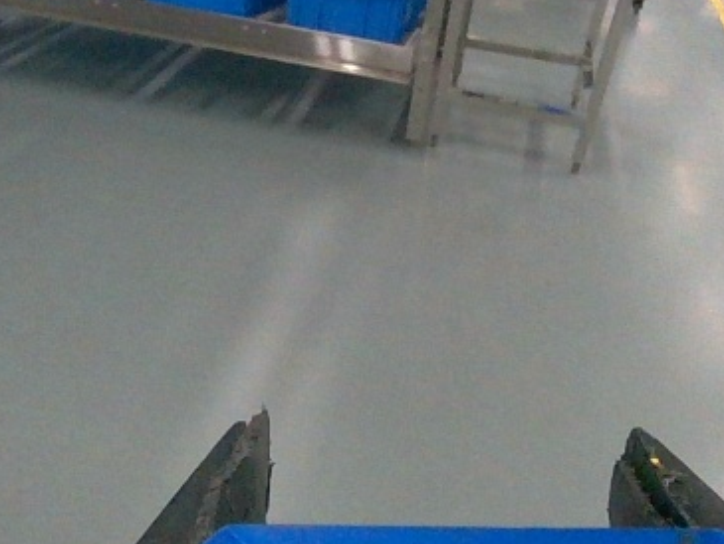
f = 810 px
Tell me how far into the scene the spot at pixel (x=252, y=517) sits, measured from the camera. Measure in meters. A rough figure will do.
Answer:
The spot at pixel (x=252, y=517) sits about 0.11 meters away.
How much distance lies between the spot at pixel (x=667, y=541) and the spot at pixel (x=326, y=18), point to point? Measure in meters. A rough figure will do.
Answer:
About 2.36 meters apart.
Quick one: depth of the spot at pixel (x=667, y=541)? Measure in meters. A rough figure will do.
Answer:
The camera is 0.07 meters from the spot at pixel (x=667, y=541).
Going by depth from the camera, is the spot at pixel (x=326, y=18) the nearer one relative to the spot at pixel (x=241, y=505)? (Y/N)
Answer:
N
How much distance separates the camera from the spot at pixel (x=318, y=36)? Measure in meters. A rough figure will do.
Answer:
It's 2.31 meters away.
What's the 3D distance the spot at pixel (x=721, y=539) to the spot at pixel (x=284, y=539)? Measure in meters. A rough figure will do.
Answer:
The distance is about 0.04 meters.
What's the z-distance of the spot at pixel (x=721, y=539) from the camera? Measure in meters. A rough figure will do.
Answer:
0.07 meters from the camera.
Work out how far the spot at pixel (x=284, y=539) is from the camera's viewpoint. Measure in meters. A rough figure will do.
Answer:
0.07 meters or so.
